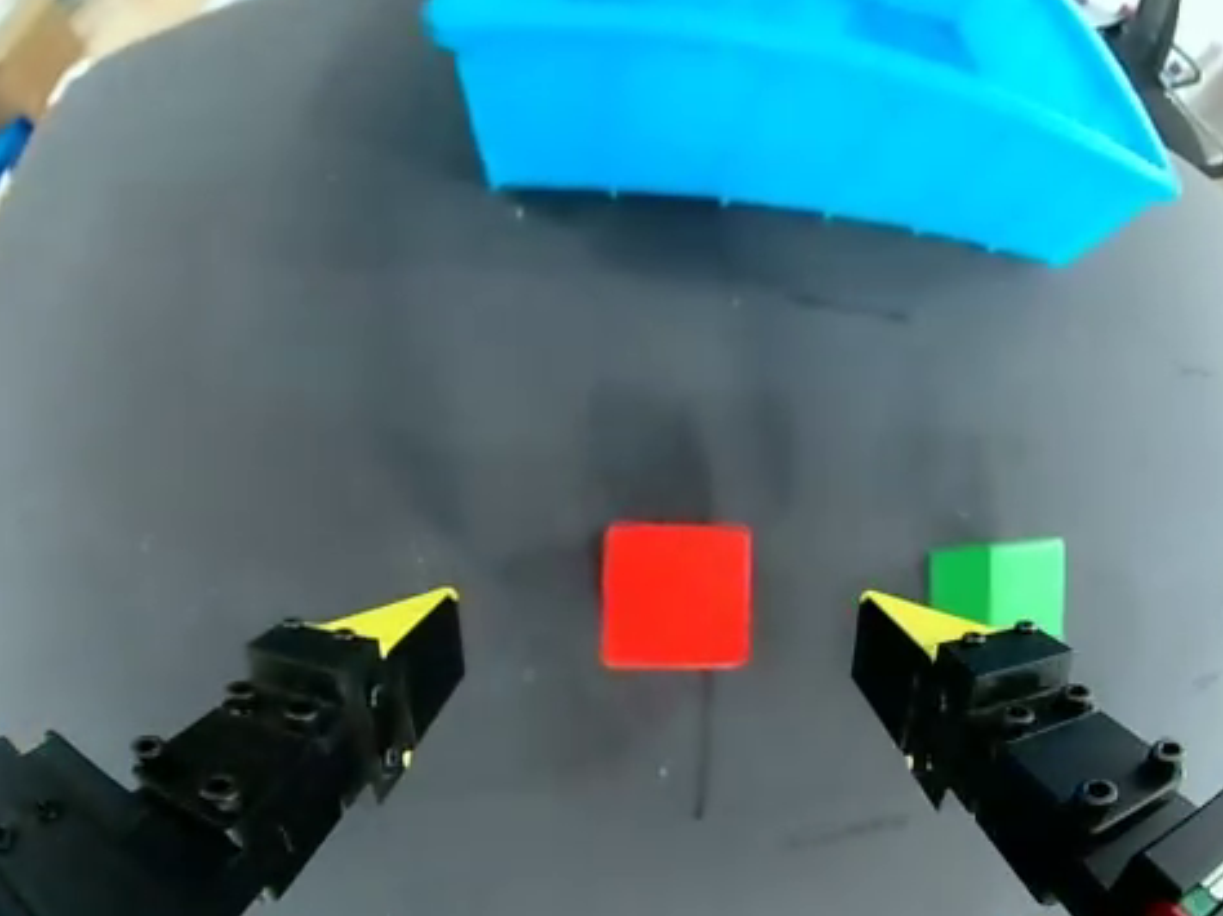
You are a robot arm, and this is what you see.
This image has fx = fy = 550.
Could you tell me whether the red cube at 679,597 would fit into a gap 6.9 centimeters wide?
yes
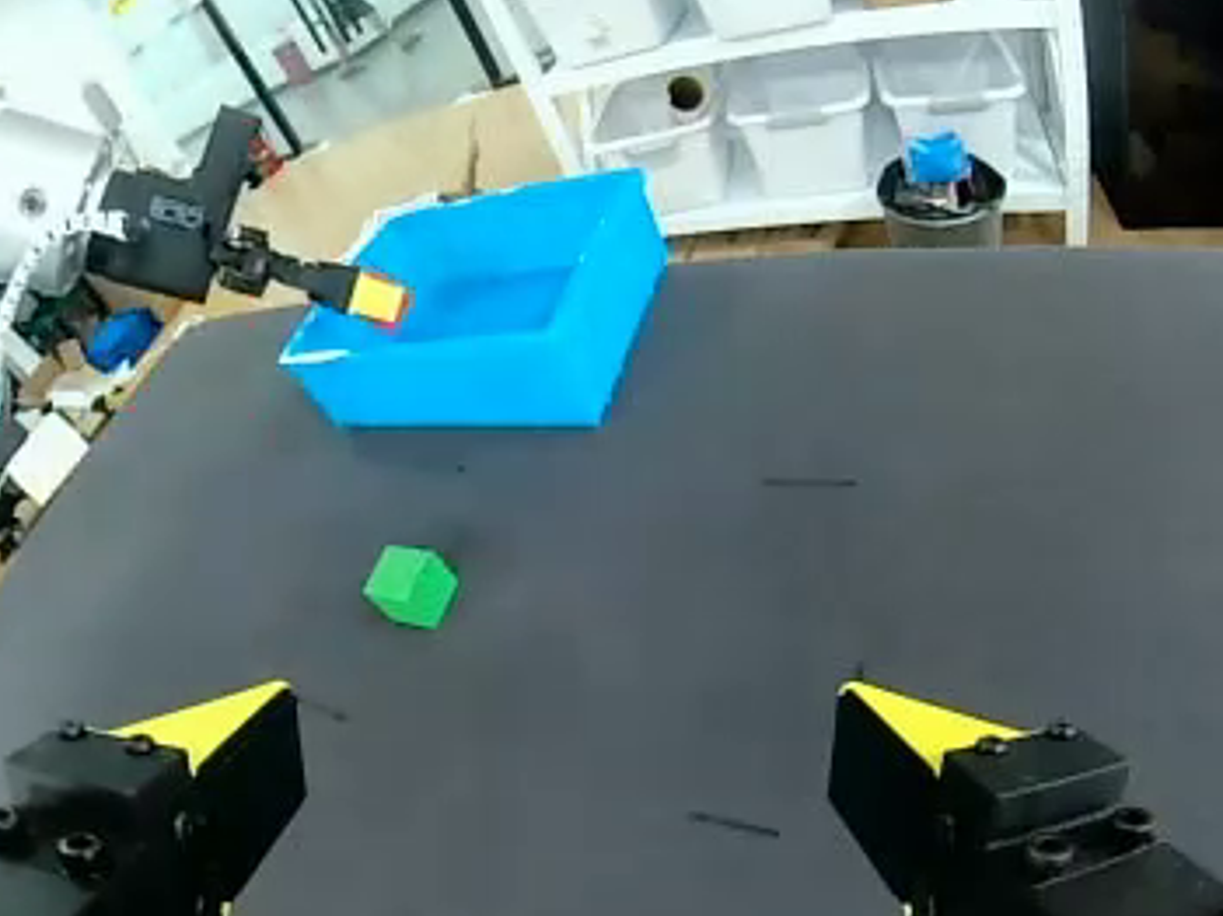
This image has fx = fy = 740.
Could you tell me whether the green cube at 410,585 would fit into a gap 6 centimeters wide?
yes
